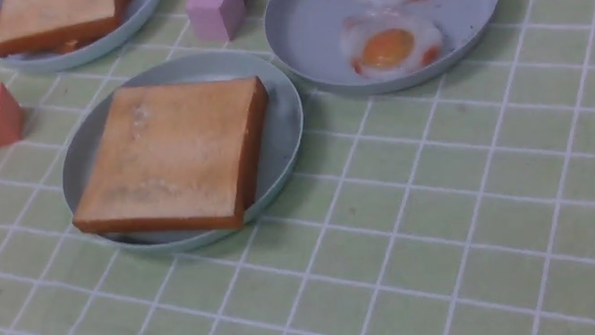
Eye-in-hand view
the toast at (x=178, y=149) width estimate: 0.116 metres
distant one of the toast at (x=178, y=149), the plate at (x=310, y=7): The plate
